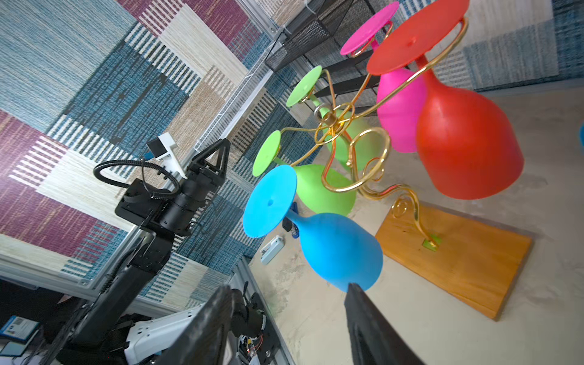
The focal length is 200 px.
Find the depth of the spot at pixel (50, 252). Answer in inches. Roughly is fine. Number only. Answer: 24
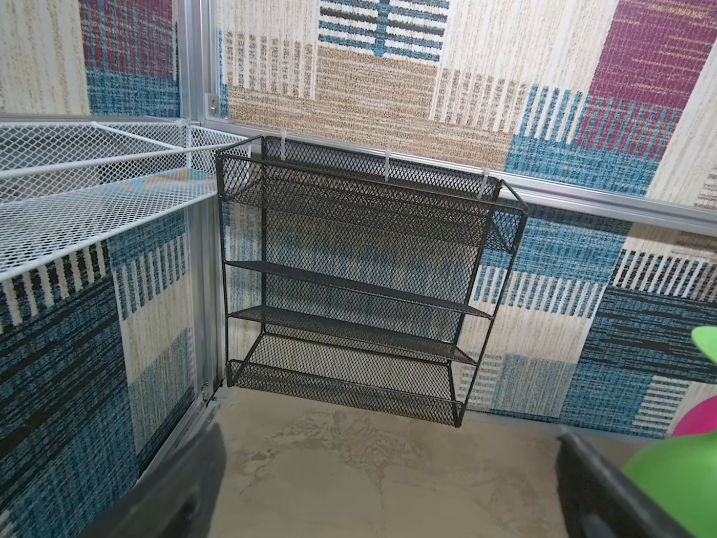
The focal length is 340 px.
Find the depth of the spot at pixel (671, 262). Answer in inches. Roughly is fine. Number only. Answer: 20
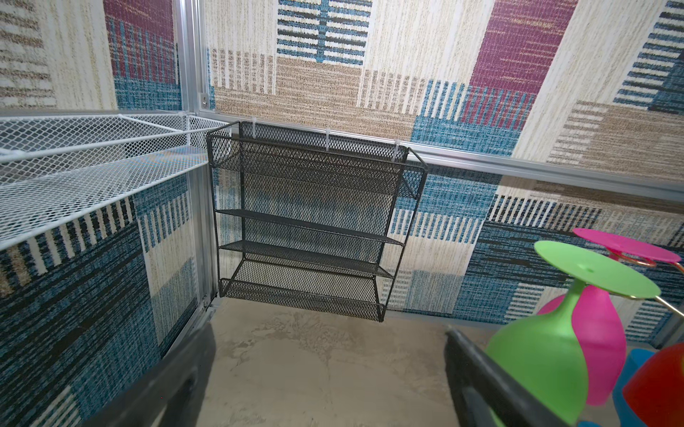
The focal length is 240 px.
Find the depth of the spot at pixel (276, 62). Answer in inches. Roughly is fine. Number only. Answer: 17
